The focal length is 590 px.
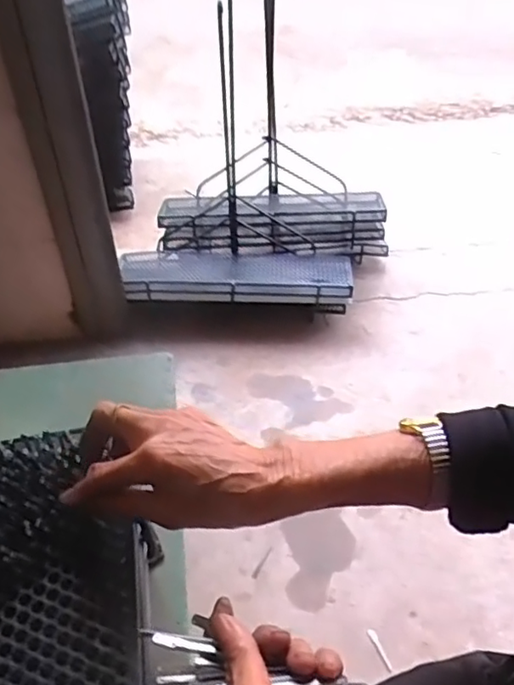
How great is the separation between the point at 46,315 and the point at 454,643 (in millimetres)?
1153

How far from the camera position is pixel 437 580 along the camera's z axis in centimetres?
105.9

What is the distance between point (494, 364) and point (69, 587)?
57.16 inches

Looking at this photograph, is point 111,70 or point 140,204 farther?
point 140,204

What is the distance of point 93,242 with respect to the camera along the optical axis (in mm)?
1429

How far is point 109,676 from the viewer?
1.143 feet

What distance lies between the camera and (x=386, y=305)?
164.1 centimetres

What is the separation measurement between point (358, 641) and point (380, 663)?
0.156 feet

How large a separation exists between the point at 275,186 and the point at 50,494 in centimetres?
150.5

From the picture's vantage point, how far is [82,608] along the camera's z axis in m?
0.377

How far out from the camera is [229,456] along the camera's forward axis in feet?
1.232

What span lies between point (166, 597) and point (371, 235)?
1398 mm

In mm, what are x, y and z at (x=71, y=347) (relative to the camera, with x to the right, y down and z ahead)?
(-486, 12, 1552)

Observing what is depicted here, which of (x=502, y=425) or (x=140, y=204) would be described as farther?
(x=140, y=204)

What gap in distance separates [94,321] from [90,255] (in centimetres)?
18.6

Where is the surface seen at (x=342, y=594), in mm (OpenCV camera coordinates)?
(155, 454, 1062)

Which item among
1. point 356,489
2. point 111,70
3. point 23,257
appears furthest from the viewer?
point 111,70

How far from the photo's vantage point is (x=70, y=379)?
2.067 feet

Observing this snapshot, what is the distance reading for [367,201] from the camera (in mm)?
1706

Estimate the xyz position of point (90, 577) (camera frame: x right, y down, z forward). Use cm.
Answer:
(-11.0, 15.6, 38.9)

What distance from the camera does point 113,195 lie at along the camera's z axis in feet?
6.707

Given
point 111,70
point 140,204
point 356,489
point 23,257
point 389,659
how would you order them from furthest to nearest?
point 140,204, point 111,70, point 23,257, point 389,659, point 356,489

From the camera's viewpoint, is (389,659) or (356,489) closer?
(356,489)
